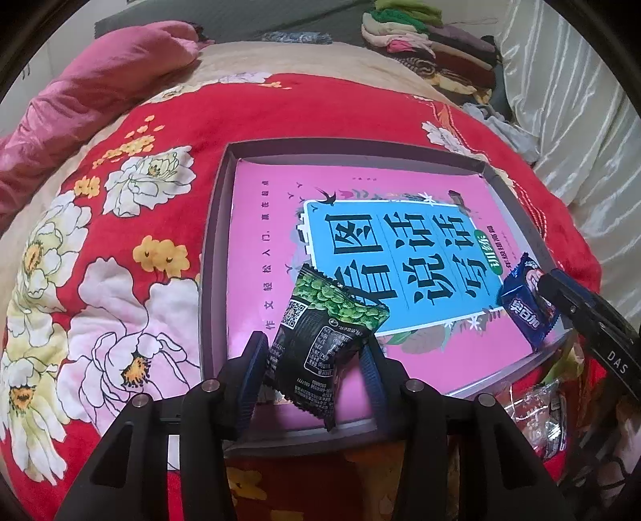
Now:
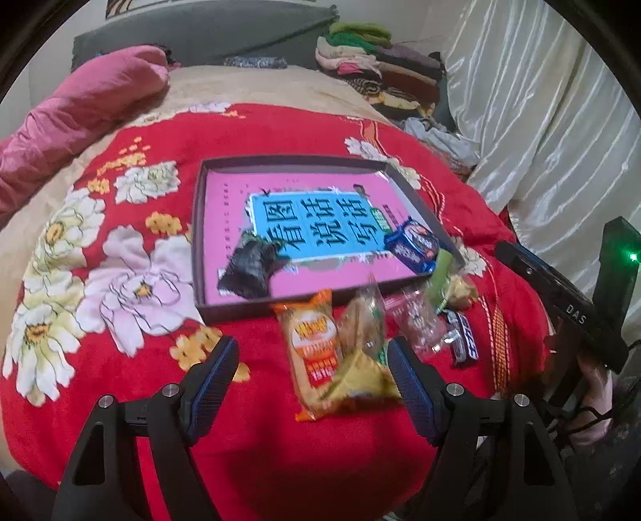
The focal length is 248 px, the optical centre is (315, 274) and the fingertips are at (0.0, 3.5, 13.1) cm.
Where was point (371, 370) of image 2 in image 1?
out of view
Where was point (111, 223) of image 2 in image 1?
[90, 251]
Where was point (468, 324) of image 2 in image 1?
[566, 410]
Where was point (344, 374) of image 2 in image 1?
out of view
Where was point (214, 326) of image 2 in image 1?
[248, 469]
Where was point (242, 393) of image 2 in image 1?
out of view
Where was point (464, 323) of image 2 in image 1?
[563, 409]
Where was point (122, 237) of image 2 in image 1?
[103, 276]
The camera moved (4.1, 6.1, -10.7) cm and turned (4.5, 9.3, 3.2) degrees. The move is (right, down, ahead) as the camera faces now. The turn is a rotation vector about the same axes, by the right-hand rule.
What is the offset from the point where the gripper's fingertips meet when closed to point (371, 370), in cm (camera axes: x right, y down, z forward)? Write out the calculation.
Same point in image 1: out of view, so can't triangulate
Depth by eye ≈ 14.1 cm
Right of the camera ≈ 3.4 cm
Down from the camera ≈ 5.9 cm
Offset = (right, down, depth) - fingertips = (3.4, 5.9, 14.1) - (0.0, 3.5, 13.1) = (3.4, 2.4, 1.0) cm
Would closing now pinch that exact spot? no
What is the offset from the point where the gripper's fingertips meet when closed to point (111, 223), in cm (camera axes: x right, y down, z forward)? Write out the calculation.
Same point in image 1: (90, 251)
Lens distortion: large, but it has little effect on this depth
Without the rotation = (90, 251) rotated by (-4.5, -9.3, -3.2) degrees = (3, 284)
Parallax in x = 3 - 111 = -108 px
Pixels from centre = 3 - 315 = -312 px
Depth = (focal length · move right - pixels from centre · move ahead) / parallax = (248 · 4.1 - (-312) · (-10.7)) / (-108) = (1016.8 - 3338.4) / (-108) = -2321.6 / (-108) = 21.5 cm
Right of the camera ≈ -24.3 cm
Down from the camera ≈ -6.1 cm
Offset = (right, down, depth) - fingertips = (-24.3, -6.1, 21.5) - (0.0, 3.5, 13.1) = (-24.3, -9.6, 8.4) cm
Would closing now pinch that exact spot? no
